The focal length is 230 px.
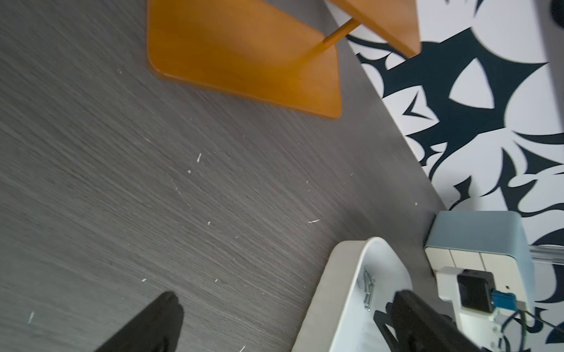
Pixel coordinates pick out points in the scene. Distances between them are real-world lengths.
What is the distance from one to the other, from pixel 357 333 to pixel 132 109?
42.9cm

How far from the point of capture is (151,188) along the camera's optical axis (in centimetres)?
21.5

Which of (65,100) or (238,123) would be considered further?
(238,123)

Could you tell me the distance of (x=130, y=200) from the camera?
20.4 cm

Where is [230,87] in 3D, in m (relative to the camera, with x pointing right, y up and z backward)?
(-0.062, 0.099, -0.274)

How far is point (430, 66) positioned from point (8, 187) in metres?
0.598

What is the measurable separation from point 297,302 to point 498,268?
0.446 m

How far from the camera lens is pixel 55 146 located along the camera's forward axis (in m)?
0.178

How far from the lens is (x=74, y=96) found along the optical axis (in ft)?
0.618

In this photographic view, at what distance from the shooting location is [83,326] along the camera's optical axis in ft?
0.575

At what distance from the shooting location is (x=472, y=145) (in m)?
0.545

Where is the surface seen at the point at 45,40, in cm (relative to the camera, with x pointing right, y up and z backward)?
(-19.0, 10.1, -18.1)

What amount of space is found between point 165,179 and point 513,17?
0.538 m

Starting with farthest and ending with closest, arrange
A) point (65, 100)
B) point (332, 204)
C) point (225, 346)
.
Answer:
1. point (332, 204)
2. point (225, 346)
3. point (65, 100)

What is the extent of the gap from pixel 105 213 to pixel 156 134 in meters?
0.080

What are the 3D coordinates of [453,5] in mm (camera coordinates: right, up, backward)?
(271, 254, -367)

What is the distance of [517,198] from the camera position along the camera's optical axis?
24.42 inches

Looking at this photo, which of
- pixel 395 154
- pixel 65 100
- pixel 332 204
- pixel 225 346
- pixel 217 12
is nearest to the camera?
pixel 65 100

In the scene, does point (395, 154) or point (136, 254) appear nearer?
point (136, 254)

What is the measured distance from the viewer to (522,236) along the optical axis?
49.8cm

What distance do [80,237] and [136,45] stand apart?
171 mm

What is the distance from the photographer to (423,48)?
429 millimetres

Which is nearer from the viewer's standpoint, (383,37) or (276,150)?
(383,37)
